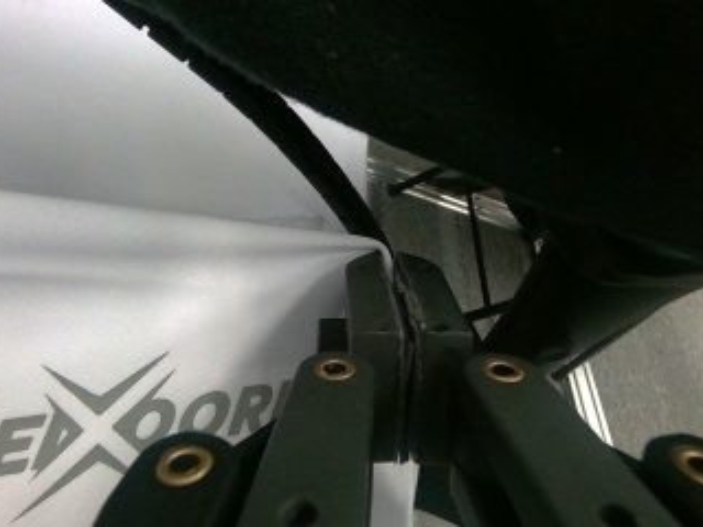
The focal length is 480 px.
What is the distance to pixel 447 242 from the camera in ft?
3.967

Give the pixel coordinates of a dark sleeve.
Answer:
[561,99]

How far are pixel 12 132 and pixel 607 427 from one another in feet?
4.096

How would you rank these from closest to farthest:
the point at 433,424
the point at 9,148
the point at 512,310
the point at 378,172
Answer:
the point at 433,424
the point at 9,148
the point at 512,310
the point at 378,172

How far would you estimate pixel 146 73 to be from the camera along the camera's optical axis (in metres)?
0.181

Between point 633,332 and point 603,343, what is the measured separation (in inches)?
46.69

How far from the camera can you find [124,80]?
175 millimetres

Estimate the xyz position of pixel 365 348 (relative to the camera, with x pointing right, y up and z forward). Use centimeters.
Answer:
(0.2, -1.5, 8.3)

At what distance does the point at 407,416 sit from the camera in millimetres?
85

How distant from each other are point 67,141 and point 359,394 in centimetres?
13.8

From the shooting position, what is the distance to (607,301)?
0.882ft

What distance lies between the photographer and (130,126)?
0.541ft

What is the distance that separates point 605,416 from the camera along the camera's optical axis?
1.110m

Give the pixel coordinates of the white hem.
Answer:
(154, 286)

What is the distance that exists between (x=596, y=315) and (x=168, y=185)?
0.247 meters

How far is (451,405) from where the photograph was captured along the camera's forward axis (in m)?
0.081

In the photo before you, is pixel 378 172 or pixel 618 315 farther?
pixel 378 172

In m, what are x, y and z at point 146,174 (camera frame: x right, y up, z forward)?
(-0.069, 0.030, 0.157)

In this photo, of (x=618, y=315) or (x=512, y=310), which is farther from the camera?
(x=512, y=310)
